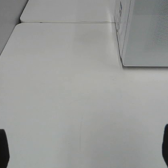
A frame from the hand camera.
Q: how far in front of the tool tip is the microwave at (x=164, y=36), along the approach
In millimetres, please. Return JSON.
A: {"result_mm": 357}
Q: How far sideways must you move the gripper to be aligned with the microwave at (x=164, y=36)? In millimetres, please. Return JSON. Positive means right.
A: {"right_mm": 188}
